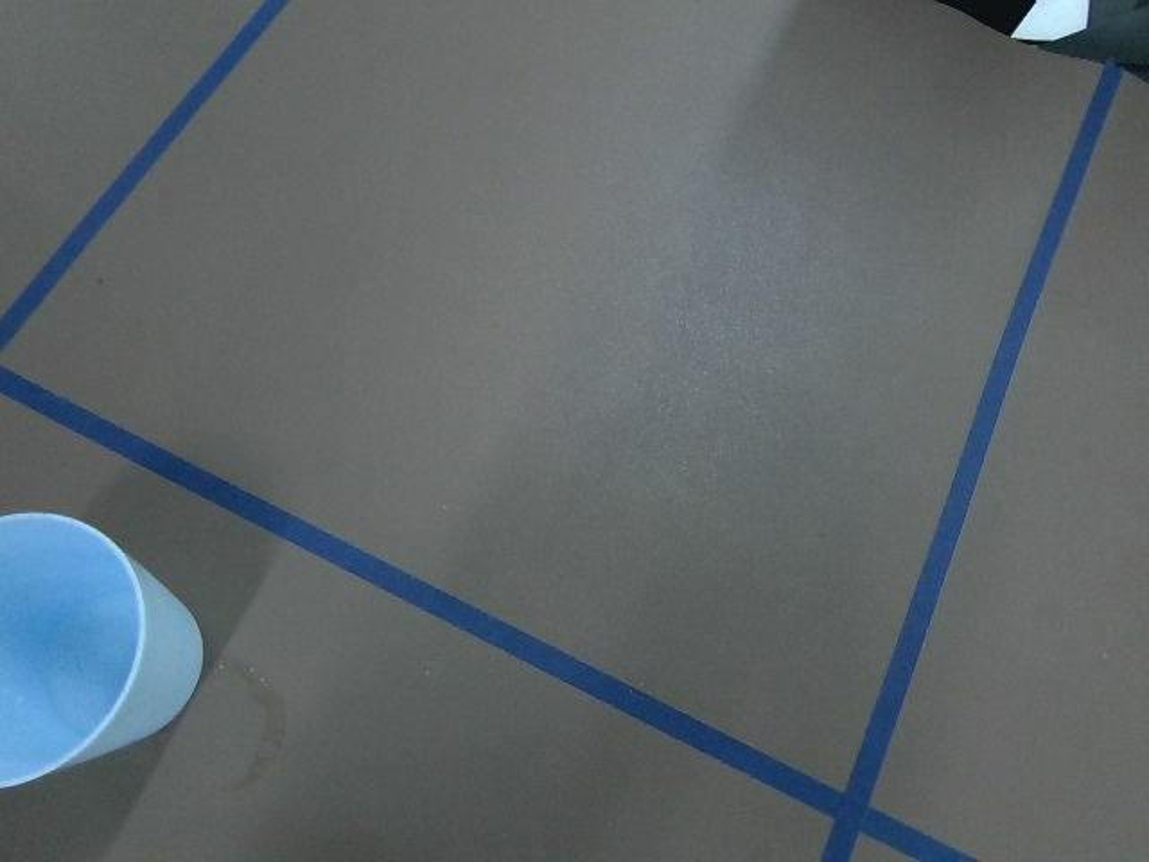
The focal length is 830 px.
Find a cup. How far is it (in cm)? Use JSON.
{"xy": [101, 650], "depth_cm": 31.2}
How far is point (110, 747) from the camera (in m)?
0.263
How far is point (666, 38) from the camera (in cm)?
42.9
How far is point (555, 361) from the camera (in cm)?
36.8
